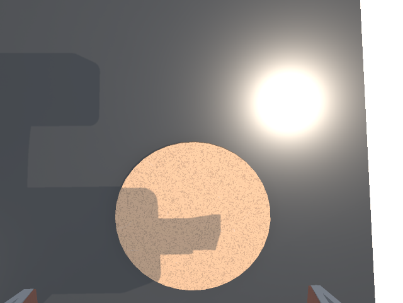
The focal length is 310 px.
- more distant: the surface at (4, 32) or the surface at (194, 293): The surface at (194, 293).
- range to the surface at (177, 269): 0.21 m.
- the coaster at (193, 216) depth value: 0.21 m.
